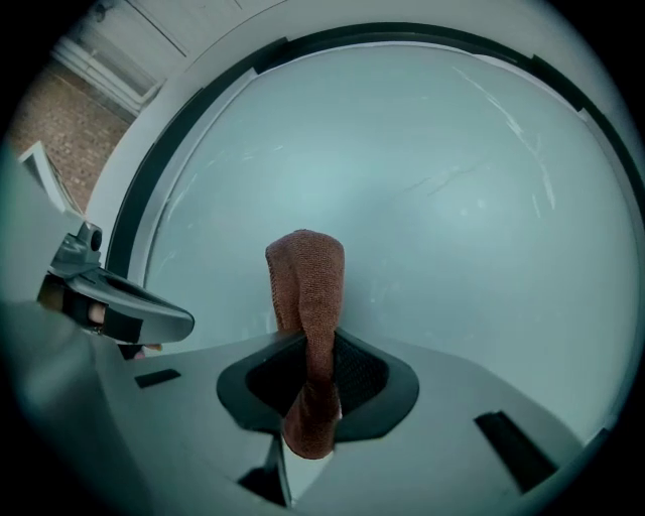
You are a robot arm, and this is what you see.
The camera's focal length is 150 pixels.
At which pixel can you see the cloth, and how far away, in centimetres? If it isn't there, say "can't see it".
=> (304, 273), 10.3 cm
